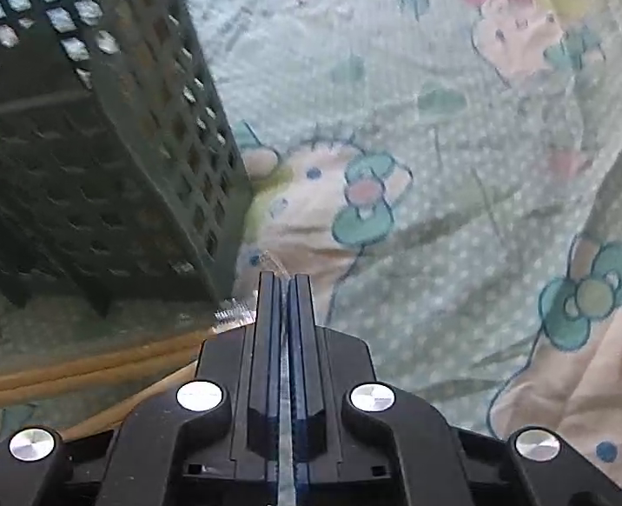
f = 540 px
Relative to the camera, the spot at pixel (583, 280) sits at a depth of 172 mm.
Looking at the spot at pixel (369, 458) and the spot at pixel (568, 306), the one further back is the spot at pixel (568, 306).
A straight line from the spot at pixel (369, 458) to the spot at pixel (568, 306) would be 123 mm long.
